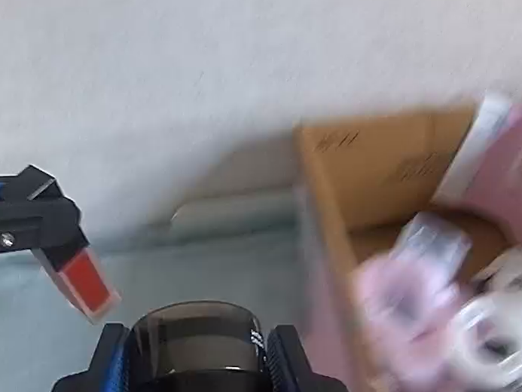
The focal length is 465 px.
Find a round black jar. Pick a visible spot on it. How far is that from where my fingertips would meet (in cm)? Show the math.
Where the fingertips would meet: pixel (201, 346), depth ≈ 12.9 cm
Round black jar: pixel (199, 385), depth ≈ 9.4 cm
Ahead = object depth - fingertip depth = 9.4 - 12.9 = -3.5 cm
Right of the fingertips ≈ -0.1 cm
Down from the fingertips ≈ -0.1 cm
Distance = √(ahead² + right² + down²) = √((-3.5)² + (-0.1)² + (-0.1)²) = 3.5 cm
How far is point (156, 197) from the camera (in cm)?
31.9
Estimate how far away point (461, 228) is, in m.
0.292
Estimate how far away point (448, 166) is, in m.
0.275
